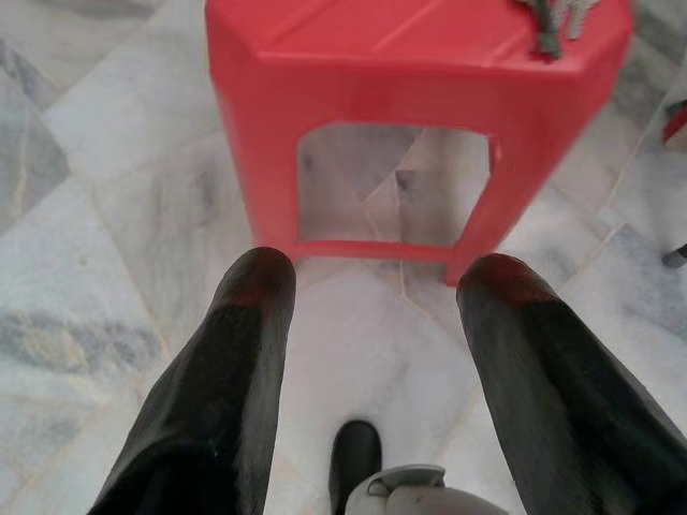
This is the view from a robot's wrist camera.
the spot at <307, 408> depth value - 617 millimetres
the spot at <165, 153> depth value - 710 millimetres
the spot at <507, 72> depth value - 238 millimetres
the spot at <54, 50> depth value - 785 millimetres
